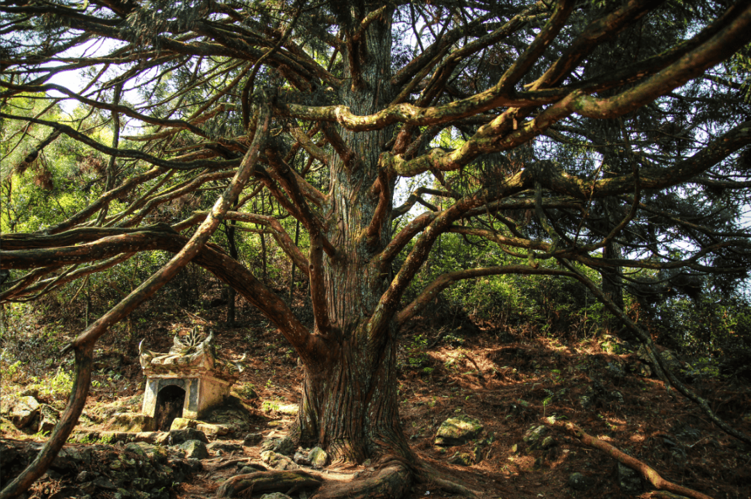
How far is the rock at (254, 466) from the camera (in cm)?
478.5
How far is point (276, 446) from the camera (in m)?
5.223
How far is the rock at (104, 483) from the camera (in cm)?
362.3
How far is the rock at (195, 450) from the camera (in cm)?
544.1
